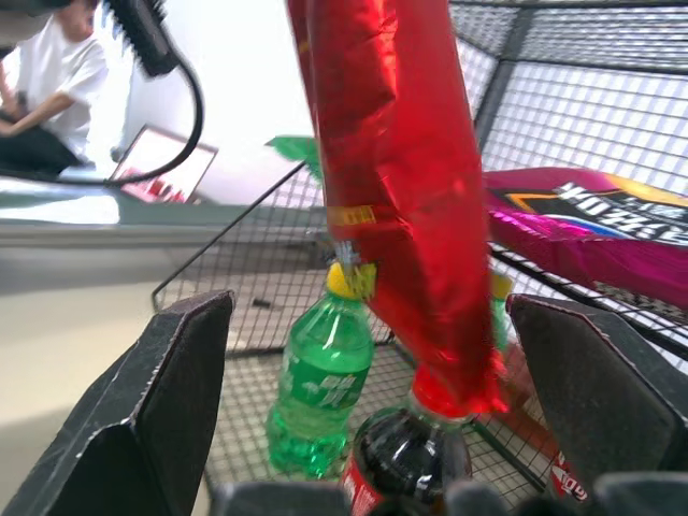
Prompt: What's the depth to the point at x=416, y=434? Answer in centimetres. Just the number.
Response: 20.6

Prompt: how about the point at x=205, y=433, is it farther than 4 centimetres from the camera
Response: Yes.

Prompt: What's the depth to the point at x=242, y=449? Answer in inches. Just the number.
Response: 12.1

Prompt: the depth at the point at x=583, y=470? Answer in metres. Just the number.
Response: 0.077

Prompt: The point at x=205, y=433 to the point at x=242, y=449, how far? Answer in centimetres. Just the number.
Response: 25.4

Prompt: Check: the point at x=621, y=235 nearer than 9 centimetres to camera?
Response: No.

